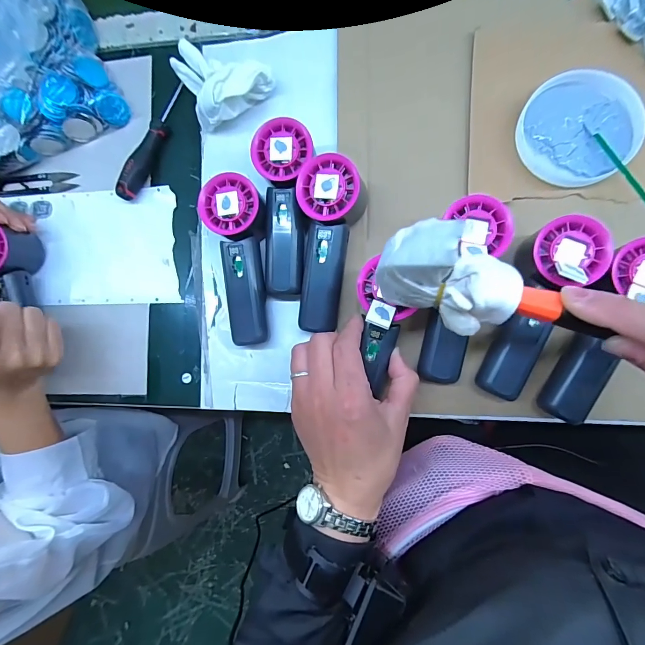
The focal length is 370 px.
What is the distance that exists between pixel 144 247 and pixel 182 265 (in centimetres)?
4.9

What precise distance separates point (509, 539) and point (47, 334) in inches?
16.93

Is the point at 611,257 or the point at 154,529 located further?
the point at 154,529

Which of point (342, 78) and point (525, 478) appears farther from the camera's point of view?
point (342, 78)

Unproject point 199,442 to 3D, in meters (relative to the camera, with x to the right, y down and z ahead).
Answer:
(-0.381, 0.370, 1.141)

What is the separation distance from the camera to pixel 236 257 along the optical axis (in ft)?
1.144

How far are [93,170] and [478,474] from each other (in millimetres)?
521

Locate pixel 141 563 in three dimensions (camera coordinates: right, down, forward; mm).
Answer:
(-537, 716, 1096)

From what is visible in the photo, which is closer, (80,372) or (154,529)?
(80,372)

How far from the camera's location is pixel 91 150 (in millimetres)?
419

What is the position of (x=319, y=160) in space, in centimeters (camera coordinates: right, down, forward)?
(-0.2, -14.3, 32.5)

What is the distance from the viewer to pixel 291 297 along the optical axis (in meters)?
0.385

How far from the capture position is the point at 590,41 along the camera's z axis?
1.161 ft

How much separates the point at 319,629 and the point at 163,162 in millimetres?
463

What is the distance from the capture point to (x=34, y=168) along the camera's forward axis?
421 millimetres

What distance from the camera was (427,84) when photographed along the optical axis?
0.365m

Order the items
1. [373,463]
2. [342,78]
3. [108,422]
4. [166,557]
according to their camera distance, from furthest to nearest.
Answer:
[166,557] > [108,422] > [342,78] > [373,463]

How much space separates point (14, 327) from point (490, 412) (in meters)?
0.418

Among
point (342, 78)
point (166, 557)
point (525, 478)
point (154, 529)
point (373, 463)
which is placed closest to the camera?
point (373, 463)

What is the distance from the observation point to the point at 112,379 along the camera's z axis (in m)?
0.401

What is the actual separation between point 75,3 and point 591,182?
22.83 inches

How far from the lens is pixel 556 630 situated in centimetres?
16.5

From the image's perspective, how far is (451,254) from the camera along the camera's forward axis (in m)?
0.182
